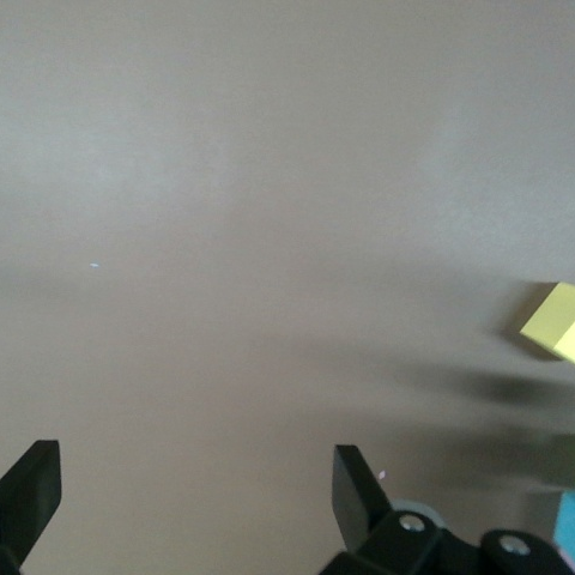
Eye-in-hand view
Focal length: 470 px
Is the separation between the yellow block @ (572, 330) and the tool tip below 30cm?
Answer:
No
